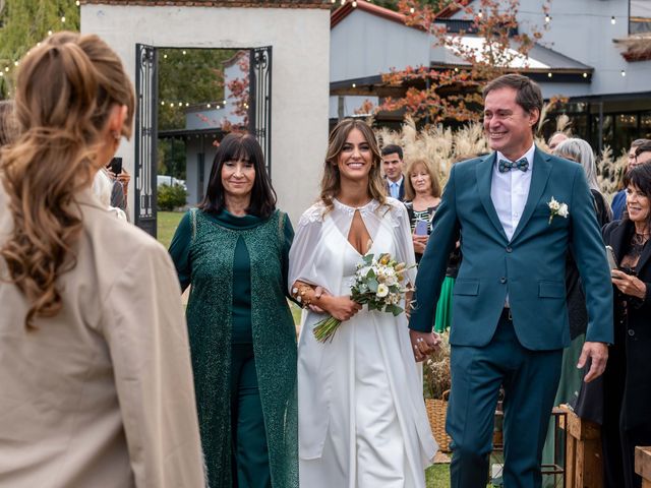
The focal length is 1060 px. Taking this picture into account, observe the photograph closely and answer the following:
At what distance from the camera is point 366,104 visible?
66.0 ft

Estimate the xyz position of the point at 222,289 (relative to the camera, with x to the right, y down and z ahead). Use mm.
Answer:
(-581, 255, 5961)

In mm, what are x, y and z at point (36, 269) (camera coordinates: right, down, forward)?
(-654, 59, 2391)

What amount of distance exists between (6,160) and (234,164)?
3.72 meters

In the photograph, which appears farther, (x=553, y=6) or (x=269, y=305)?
(x=553, y=6)

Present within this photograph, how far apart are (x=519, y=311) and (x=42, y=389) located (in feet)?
11.3

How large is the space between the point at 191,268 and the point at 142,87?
10.9m

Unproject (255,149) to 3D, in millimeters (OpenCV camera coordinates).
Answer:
(-407, -550, 6184)

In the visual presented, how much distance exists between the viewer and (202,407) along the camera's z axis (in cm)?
598

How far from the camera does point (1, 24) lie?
37562 millimetres

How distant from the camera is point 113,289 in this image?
241cm

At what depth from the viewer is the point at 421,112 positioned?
91.3 ft

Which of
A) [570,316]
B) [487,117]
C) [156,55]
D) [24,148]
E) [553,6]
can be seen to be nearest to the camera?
[24,148]

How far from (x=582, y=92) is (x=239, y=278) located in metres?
23.7

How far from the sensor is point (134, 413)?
8.02 ft

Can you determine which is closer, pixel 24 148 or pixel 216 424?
pixel 24 148

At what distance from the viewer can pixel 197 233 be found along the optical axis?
6066mm

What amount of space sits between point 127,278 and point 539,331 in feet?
11.3

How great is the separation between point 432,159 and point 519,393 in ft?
28.3

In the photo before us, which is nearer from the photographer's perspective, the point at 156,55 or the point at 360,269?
the point at 360,269

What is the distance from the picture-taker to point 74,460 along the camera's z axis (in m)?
2.46

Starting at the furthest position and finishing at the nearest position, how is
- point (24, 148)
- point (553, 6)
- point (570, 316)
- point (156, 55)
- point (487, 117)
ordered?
point (553, 6) → point (156, 55) → point (570, 316) → point (487, 117) → point (24, 148)

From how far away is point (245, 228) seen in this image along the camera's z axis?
6.09 meters
